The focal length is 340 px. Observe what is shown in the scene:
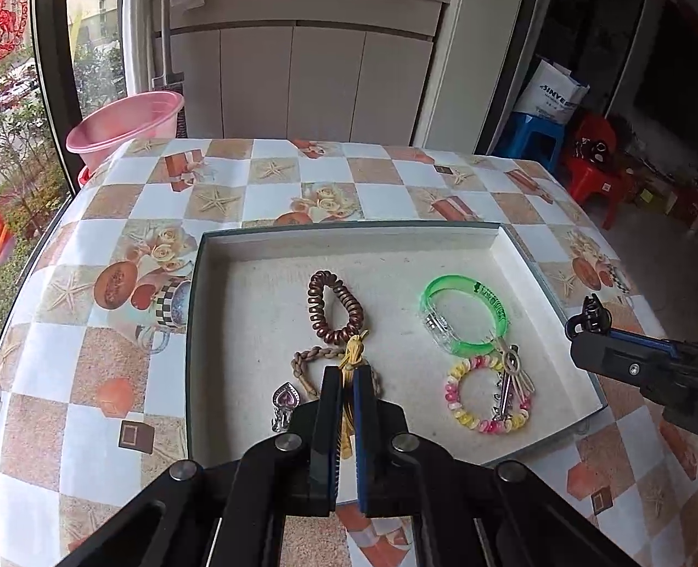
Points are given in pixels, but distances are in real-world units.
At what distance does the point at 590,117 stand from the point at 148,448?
7.392ft

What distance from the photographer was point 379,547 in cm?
15.6

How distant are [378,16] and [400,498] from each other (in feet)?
4.787

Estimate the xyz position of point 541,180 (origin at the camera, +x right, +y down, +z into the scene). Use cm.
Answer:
(33.2, -17.8, 49.8)

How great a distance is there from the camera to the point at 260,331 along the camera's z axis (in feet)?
0.802

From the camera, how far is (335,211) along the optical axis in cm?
35.3

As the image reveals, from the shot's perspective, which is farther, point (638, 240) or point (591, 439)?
point (638, 240)

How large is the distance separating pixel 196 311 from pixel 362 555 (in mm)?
192

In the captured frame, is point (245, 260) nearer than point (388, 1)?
Yes

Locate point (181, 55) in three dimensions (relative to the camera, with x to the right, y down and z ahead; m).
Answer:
(-0.667, -0.915, 1.007)

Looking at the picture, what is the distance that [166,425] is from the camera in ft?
0.605

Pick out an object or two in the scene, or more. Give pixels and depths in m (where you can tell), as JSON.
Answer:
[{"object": "brown coil hair tie", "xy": [335, 306]}, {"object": "small heart pendant", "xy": [286, 400], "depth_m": 0.204}, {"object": "green bangle", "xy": [466, 314]}, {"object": "checkered starfish cloth", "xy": [87, 408], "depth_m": 0.171}, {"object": "shallow grey tray", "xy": [195, 353], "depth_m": 0.198}, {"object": "pink basin", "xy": [125, 128]}]

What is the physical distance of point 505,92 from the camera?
1198mm

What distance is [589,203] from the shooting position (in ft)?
5.523

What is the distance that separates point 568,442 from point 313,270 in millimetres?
262

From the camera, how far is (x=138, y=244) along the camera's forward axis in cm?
27.5

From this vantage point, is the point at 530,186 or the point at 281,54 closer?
the point at 530,186

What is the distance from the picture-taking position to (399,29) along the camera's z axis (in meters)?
1.075
